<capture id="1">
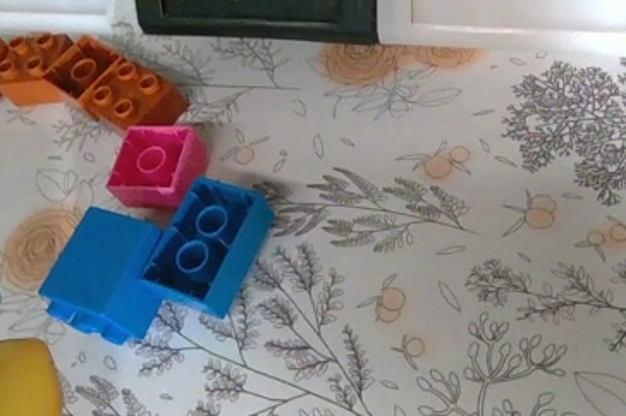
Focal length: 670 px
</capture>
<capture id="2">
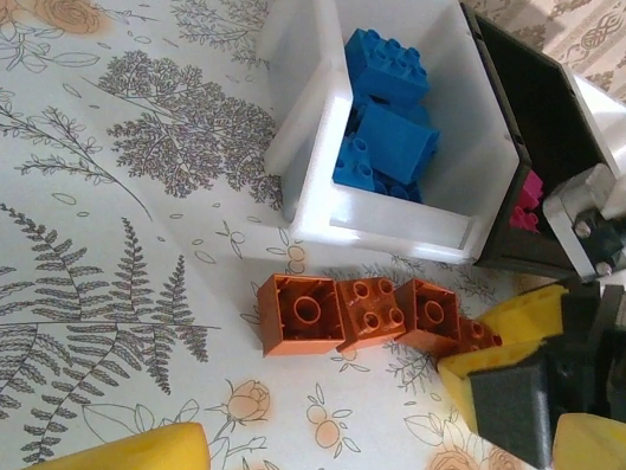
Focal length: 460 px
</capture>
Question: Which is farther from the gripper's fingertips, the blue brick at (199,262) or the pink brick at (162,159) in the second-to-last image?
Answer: The pink brick.

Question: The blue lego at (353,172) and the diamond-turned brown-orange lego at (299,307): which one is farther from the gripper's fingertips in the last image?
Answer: The blue lego.

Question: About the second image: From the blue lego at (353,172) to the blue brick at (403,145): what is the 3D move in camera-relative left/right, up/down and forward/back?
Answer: 0.027 metres right, 0.020 metres up, 0.022 metres forward.

